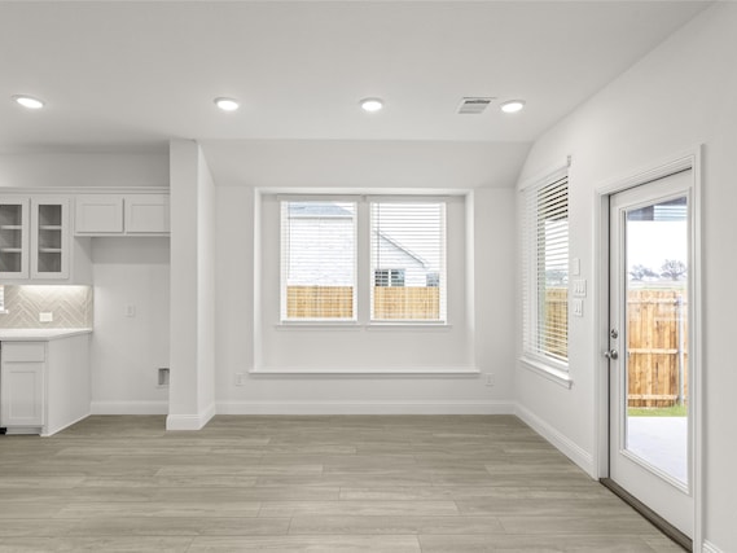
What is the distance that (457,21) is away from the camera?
2528 millimetres

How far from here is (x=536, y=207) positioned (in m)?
4.68

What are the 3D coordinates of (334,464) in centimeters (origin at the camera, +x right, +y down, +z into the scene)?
(-26, 142, 368)

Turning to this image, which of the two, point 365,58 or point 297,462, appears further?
point 297,462

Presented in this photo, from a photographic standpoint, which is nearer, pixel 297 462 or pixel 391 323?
pixel 297 462

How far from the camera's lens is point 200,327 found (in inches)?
180

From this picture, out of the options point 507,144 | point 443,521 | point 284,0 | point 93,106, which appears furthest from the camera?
point 507,144

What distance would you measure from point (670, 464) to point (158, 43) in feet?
12.3

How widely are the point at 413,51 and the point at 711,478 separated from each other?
2.70 metres

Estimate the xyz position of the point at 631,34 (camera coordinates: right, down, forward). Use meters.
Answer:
(1.42, -1.31, 2.66)

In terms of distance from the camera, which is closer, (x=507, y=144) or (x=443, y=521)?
(x=443, y=521)

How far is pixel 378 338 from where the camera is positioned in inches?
212

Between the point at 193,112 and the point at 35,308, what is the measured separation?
284 cm

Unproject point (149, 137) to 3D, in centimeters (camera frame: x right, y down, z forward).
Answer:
(-201, -127, 445)

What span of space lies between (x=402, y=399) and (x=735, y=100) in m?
3.80

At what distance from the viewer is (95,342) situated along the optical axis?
504cm

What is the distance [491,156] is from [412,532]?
3.41m

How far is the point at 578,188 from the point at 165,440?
157 inches

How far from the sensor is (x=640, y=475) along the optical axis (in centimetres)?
305

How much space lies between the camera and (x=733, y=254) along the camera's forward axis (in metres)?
2.22

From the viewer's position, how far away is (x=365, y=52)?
2850 millimetres

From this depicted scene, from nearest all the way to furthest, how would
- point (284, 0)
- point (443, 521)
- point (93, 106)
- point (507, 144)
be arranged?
point (284, 0)
point (443, 521)
point (93, 106)
point (507, 144)

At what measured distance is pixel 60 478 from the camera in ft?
11.1
